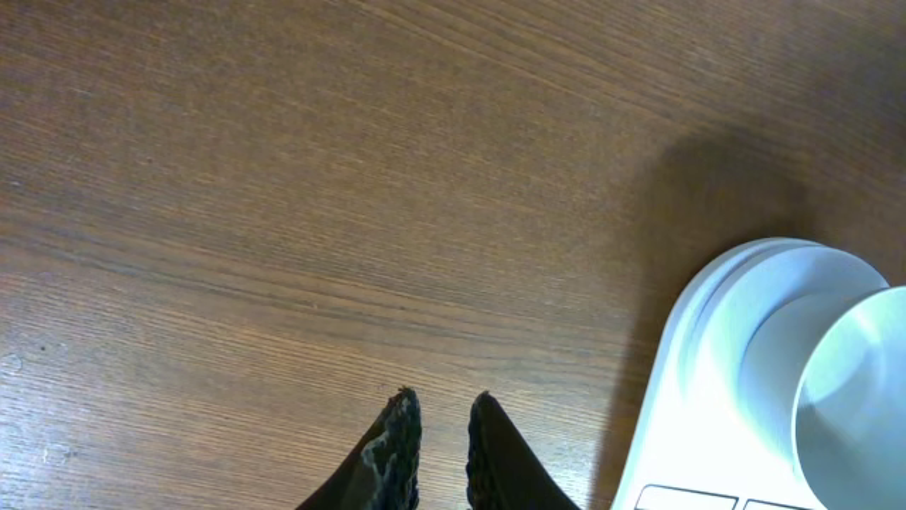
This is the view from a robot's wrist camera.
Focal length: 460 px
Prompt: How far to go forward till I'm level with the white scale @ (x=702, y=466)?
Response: 4.7 in

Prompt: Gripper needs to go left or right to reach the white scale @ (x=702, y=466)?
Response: right

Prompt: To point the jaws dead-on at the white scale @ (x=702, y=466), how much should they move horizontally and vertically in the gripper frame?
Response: right: 5.9 in, then down: 6.4 in

